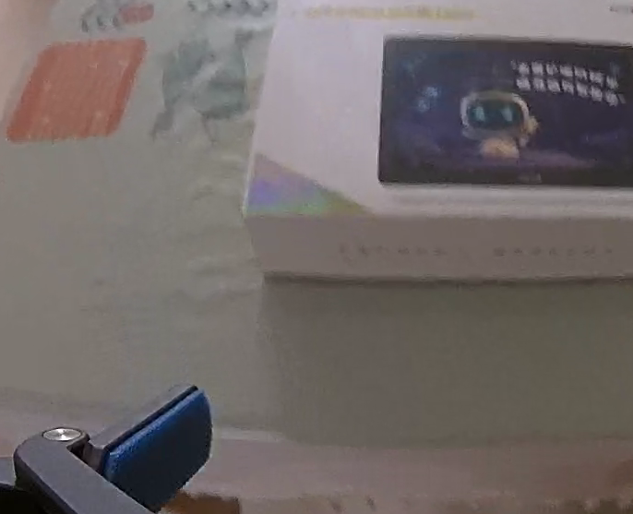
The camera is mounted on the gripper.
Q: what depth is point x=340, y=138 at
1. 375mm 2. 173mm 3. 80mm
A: 1
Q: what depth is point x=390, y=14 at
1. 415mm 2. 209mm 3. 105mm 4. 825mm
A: 1
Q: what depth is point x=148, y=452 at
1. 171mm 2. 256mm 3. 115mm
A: 3
